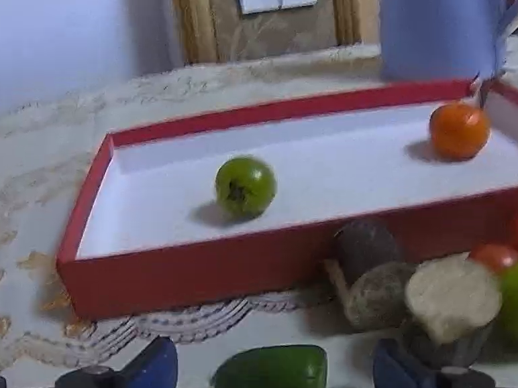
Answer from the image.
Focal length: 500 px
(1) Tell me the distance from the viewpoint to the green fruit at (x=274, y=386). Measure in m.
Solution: Approx. 0.14 meters
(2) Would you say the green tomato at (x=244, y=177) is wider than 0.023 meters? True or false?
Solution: True
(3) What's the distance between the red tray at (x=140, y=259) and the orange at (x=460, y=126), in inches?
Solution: Approx. 9 inches
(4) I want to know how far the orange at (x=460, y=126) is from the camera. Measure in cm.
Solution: Approx. 32 centimeters
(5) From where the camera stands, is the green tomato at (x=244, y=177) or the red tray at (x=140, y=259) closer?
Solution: The red tray
